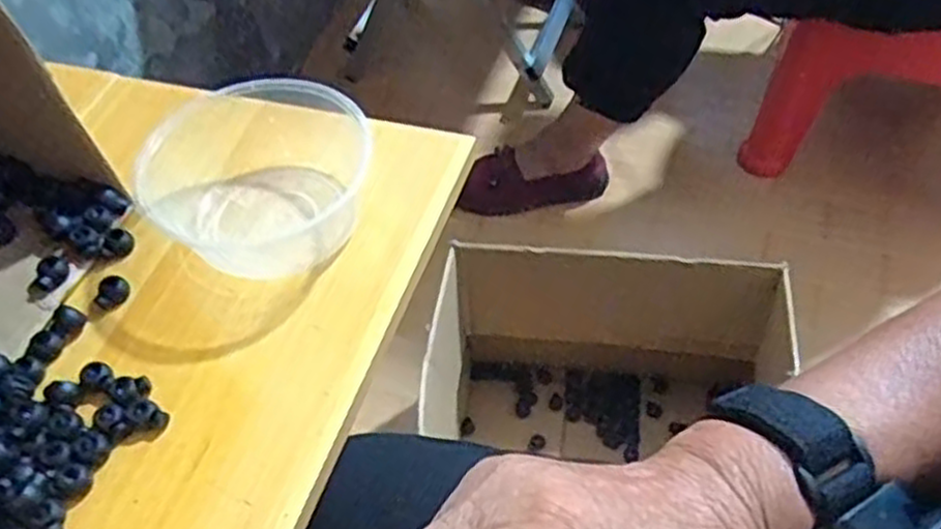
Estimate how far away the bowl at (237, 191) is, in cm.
51.5
